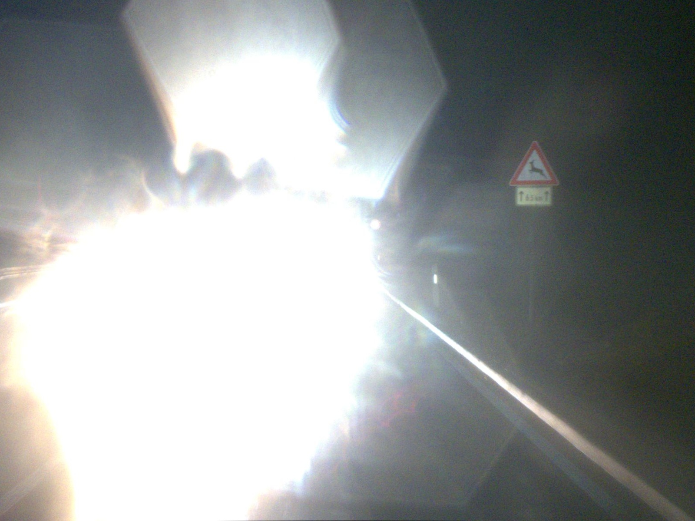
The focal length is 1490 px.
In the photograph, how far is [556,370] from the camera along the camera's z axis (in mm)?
17180

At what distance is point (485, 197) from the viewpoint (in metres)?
24.4

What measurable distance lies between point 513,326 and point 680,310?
7938 mm

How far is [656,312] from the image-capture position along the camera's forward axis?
20.1 m

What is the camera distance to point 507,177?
2441 cm

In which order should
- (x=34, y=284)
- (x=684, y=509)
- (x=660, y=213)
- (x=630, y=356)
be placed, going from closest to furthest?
1. (x=684, y=509)
2. (x=630, y=356)
3. (x=660, y=213)
4. (x=34, y=284)

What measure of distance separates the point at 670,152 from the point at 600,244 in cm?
494

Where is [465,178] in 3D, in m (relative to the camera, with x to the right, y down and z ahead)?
(1.94, -1.34, 24.44)

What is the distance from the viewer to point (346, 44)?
43587 millimetres

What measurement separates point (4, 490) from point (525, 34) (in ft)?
55.1

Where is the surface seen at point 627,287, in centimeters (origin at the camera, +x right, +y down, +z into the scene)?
(447, 43, 2380)

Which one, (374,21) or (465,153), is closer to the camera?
(465,153)

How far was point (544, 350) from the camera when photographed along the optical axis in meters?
20.7

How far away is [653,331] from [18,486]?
9546 mm

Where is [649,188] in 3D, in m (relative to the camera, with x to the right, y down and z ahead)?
(5.35, -1.27, 26.39)

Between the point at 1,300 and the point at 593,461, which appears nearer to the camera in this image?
the point at 593,461

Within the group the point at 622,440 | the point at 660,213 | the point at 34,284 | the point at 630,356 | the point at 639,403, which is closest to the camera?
the point at 622,440

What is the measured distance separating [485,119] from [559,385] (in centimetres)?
921

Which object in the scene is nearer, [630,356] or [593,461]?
[593,461]

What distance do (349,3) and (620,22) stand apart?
16283 mm

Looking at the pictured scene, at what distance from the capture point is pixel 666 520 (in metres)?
8.28

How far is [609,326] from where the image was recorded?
2090 cm

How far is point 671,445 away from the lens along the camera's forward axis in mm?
11814
